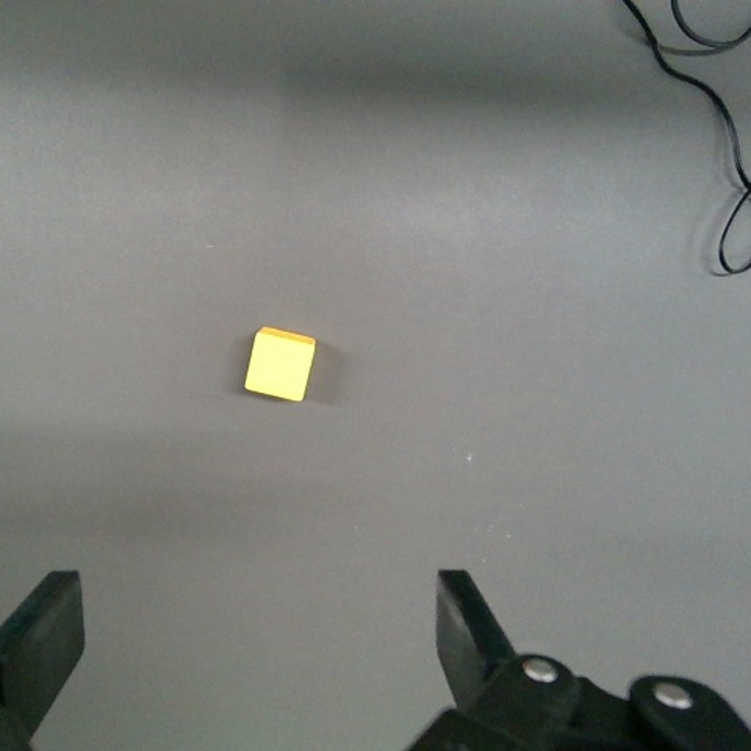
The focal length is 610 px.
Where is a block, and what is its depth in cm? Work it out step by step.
Position in the image: (280, 352)
Edges: (273, 395), (287, 332)
Apparent size = √((287 - 273)² + (395 - 332)²) = 65 px
Real size ≈ 5.4 cm
Depth = focal length · real size / apparent size = 610 · 5.4 / 65 = 50.7 cm
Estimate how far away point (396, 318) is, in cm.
54.8
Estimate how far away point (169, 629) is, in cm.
61.3
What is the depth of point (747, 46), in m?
0.50
